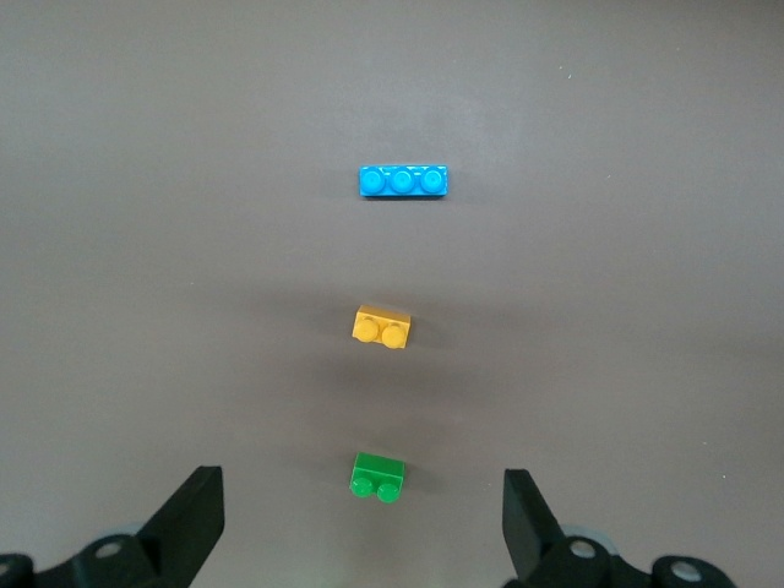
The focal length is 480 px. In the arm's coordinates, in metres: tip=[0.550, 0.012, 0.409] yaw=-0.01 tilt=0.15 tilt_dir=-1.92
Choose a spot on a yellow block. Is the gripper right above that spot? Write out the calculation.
Yellow block: pixel (376, 325)
Spot straight below the gripper: (404, 273)
Error right in the picture ≈ -0.030 m
Error up in the picture ≈ -0.052 m
Picture right, in the arm's axes = (cos(yaw), sin(yaw)) = (cos(-0.01), sin(-0.01)) = (1.000, -0.010)
Picture up, in the arm's axes = (-sin(yaw), cos(yaw)) = (0.010, 1.000)
Move = error right × picture right + error up × picture up = -0.030 × (1.000, -0.010) + (-0.052) × (0.010, 1.000) = (-0.031, -0.052) m
Goal = tip + move = (0.550, 0.012) + (-0.031, -0.052) = (0.519, -0.040) m
Length of the move = √((-0.031)² + (-0.052)²) = 0.061 m
Lined up (within 0.02 m)? 0.061 ≥ 0.02, so no
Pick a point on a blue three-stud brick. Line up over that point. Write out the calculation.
Blue three-stud brick: pixel (380, 180)
Spot straight below the gripper: (404, 273)
Error right in the picture ≈ -0.022 m
Error up in the picture ≈ 0.106 m
Picture right, in the arm's axes = (cos(yaw), sin(yaw)) = (cos(-0.01), sin(-0.01)) = (1.000, -0.010)
Picture up, in the arm's axes = (-sin(yaw), cos(yaw)) = (0.010, 1.000)
Move = error right × picture right + error up × picture up = -0.022 × (1.000, -0.010) + 0.106 × (0.010, 1.000) = (-0.021, 0.106) m
Goal = tip + move = (0.550, 0.012) + (-0.021, 0.106) = (0.529, 0.118) m
Length of the move = √((-0.021)² + 0.106²) = 0.108 m
Lined up before the move (within 0.02 m)? 0.108 ≥ 0.02, so no
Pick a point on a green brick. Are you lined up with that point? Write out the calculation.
Green brick: pixel (376, 474)
Spot straight below the gripper: (404, 273)
Error right in the picture ≈ -0.036 m
Error up in the picture ≈ -0.242 m
Picture right, in the arm's axes = (cos(yaw), sin(yaw)) = (cos(-0.01), sin(-0.01)) = (1.000, -0.010)
Picture up, in the arm's axes = (-sin(yaw), cos(yaw)) = (0.010, 1.000)
Move = error right × picture right + error up × picture up = -0.036 × (1.000, -0.010) + (-0.242) × (0.010, 1.000) = (-0.038, -0.242) m
Goal = tip + move = (0.550, 0.012) + (-0.038, -0.242) = (0.512, -0.230) m
Length of the move = √((-0.038)² + (-0.242)²) = 0.245 m
Lined up (within 0.02 m)? 0.245 ≥ 0.02, so no
